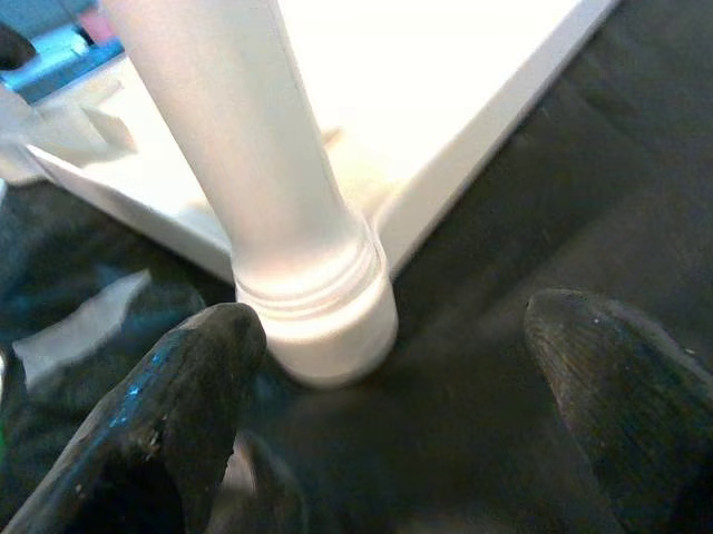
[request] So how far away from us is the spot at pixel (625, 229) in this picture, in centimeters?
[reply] 16.6 cm
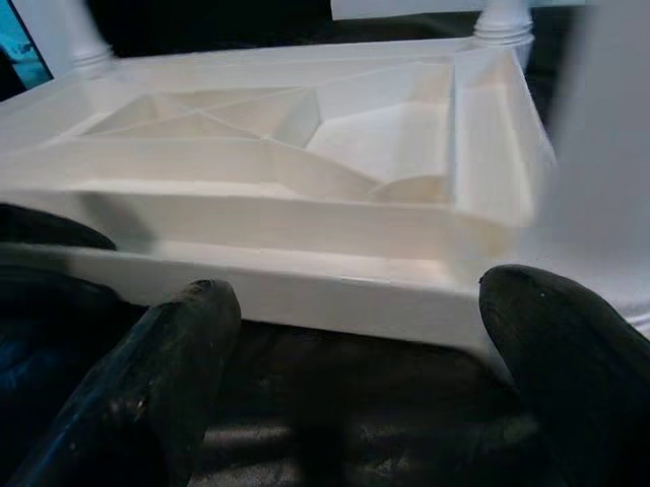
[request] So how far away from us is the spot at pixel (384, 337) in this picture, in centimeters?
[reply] 16.4 cm
